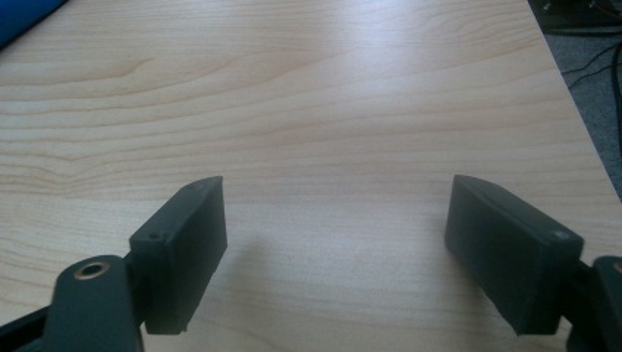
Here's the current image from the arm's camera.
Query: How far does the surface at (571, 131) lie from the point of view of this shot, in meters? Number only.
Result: 0.121
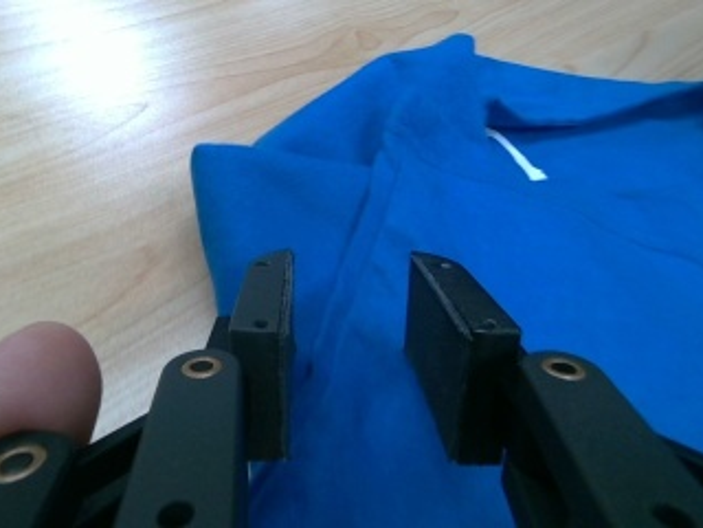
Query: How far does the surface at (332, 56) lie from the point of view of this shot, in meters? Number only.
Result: 0.208
